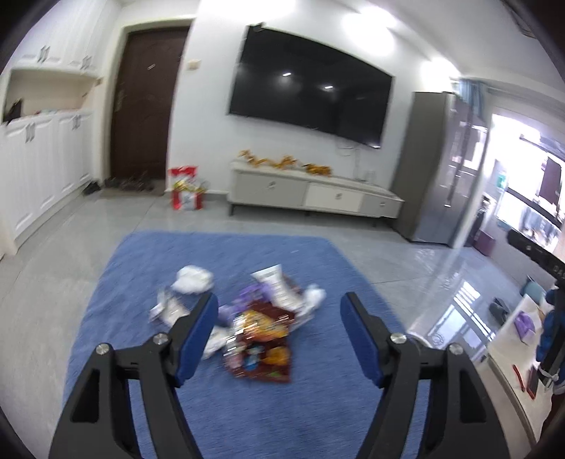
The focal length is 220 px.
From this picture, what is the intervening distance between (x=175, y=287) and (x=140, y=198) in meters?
1.87

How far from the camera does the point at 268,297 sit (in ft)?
1.10

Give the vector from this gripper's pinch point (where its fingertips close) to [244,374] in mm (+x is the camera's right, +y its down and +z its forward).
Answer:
(-45, 145, 111)

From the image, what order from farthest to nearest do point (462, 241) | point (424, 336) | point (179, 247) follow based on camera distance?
point (462, 241), point (424, 336), point (179, 247)

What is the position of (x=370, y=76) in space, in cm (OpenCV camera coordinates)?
(89.3, -157.0, 153.6)

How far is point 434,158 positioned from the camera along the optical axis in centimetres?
164.0

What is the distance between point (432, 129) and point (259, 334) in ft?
7.97

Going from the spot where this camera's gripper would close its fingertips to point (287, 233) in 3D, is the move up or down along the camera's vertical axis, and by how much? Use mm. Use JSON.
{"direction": "up", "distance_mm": 71}

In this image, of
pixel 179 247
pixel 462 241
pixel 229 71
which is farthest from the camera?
pixel 462 241

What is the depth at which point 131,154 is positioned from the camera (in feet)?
6.49

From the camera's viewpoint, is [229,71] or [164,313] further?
[229,71]

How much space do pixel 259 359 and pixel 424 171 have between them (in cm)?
231.6

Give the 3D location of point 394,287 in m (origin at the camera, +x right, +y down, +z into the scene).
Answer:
(0.773, 0.334, 1.275)

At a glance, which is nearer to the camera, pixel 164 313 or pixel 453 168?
pixel 164 313

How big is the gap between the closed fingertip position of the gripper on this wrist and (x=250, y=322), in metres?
0.17

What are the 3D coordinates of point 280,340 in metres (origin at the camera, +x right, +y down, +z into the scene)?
(0.001, 0.142, 0.277)

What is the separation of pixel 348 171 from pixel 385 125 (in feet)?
2.18

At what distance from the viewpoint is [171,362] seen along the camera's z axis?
0.206 feet

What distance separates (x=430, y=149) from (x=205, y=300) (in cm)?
241.6

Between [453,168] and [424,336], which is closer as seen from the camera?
[424,336]

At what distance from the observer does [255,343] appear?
26.8 centimetres

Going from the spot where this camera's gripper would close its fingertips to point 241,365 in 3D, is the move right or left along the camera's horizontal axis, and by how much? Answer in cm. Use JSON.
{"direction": "left", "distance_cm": 4.9}

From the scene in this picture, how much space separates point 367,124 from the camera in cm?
179.6

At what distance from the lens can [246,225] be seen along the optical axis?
1.67 metres

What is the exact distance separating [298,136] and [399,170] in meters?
1.27

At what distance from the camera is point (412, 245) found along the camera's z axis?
2.00m

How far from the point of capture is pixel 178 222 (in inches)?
59.48
